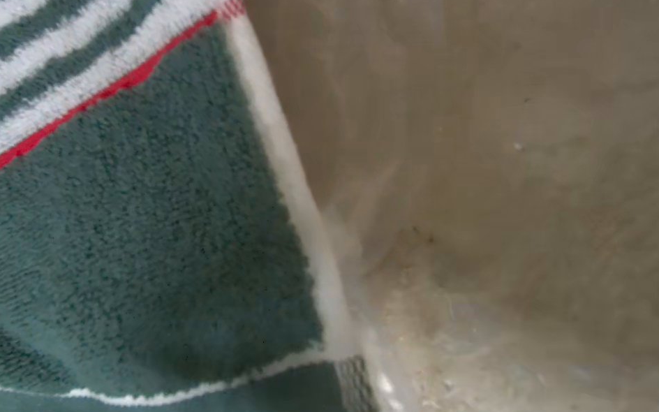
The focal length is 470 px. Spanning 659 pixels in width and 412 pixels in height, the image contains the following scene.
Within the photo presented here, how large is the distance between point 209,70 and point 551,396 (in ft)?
0.372

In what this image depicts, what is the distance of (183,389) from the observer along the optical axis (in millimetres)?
113

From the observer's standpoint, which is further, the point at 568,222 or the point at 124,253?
the point at 568,222

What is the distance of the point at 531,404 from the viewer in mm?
140

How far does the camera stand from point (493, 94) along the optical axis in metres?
0.132

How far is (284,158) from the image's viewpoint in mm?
98

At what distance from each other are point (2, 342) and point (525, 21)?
168 millimetres

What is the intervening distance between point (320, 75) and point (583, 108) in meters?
0.063

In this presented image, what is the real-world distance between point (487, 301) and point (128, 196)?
9.6cm

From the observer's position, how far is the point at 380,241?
0.469 feet

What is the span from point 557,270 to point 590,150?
0.028 meters

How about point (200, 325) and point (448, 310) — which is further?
point (448, 310)

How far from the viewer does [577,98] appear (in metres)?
0.129

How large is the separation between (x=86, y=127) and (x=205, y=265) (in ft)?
0.149

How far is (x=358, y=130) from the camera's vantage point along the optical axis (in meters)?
0.140

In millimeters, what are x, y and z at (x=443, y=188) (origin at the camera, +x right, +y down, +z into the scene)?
(28, -5, 138)

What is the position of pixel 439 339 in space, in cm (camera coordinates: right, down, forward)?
(2.8, 3.4, 14.2)

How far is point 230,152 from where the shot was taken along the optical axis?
98mm

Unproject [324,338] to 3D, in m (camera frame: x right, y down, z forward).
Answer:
(-0.002, 0.026, 0.104)

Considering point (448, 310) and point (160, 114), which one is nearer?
point (160, 114)

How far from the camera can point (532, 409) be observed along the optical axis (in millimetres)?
140
